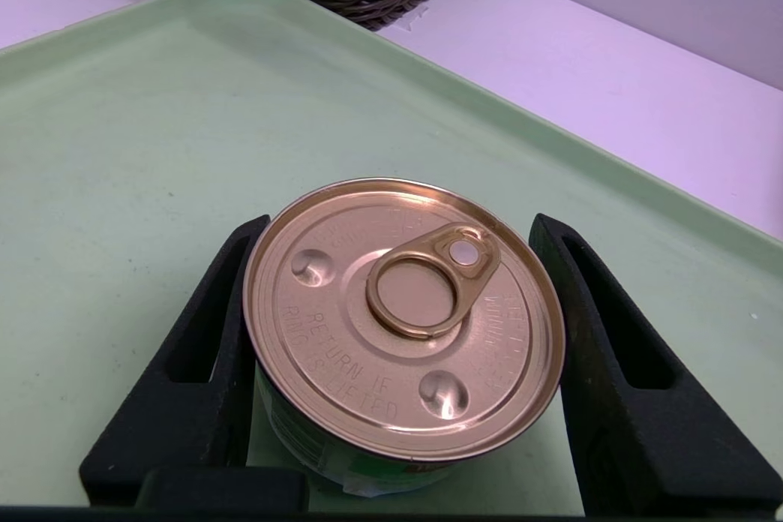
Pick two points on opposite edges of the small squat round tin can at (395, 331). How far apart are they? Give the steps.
Actual span ≈ 5.9 cm
Edges: (258, 360), (556, 299)
Span in the image = √((556 − 258)² + (360 − 299)²) = 304 px
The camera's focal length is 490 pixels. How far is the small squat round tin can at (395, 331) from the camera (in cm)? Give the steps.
Depth = focal length × actual span ÷ span in the image = 490 × 5.9 ÷ 304 = 9.5 cm
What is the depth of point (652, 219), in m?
0.178
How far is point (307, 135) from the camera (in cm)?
18.2
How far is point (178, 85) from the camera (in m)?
0.191
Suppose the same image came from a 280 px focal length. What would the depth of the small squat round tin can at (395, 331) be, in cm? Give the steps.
Depth = focal length × actual span ÷ span in the image = 280 × 5.9 ÷ 304 = 5.4 cm
